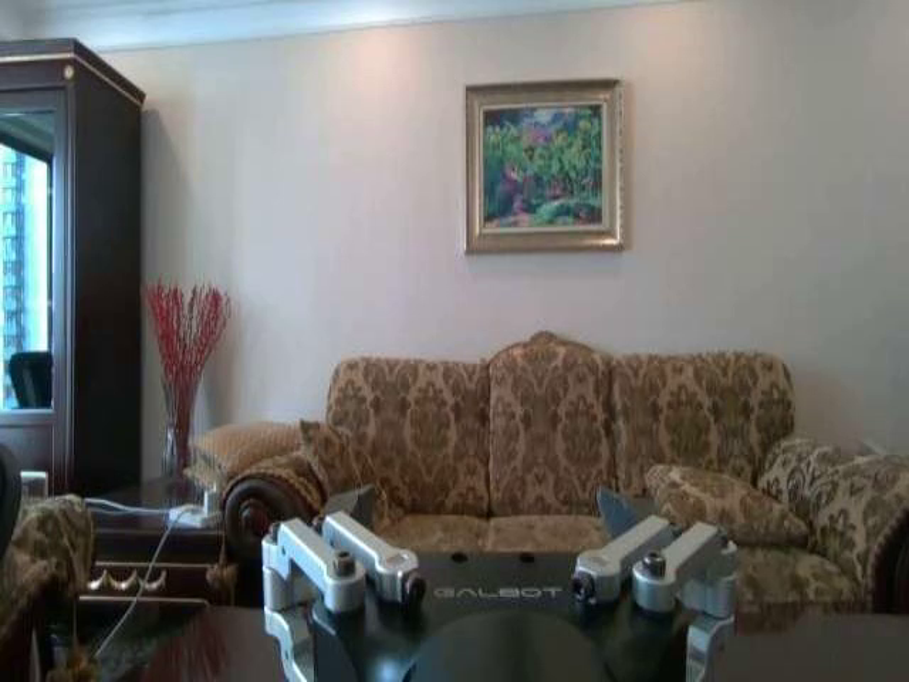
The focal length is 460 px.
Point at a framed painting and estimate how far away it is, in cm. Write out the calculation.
Pixel: (544, 141)
Opposite edges: (468, 167), (623, 165)
Apparent size = sqrt((623 - 468)**2 + (167 - 165)**2) = 155 px
Physical size ~ 76.5 cm
Depth = focal length * physical size / apparent size = 460 * 76.5 / 155 = 227.0 cm
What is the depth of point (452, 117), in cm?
236.0
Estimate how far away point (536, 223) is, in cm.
232.0
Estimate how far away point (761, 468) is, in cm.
182.2
